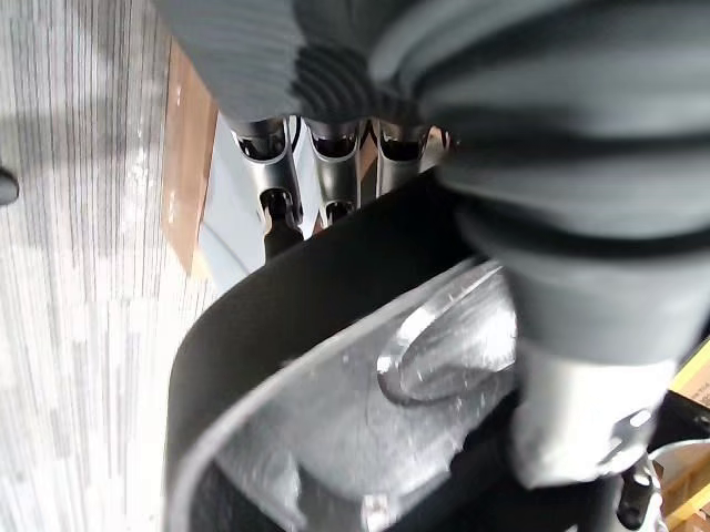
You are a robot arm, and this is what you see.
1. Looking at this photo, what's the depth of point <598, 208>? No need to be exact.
About 5 centimeters.
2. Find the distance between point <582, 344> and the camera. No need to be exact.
About 7 centimeters.
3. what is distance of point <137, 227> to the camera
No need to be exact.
About 70 centimeters.
